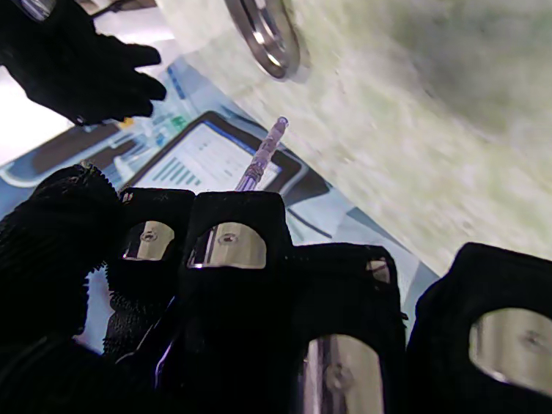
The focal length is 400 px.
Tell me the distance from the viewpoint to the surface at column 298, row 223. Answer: 72.1 cm
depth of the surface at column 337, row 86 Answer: 45.2 cm
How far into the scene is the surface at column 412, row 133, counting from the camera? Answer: 39.1 cm
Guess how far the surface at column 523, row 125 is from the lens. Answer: 28.0 cm
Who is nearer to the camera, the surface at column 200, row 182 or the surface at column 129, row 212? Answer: the surface at column 129, row 212
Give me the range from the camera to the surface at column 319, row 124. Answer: 56.0 cm
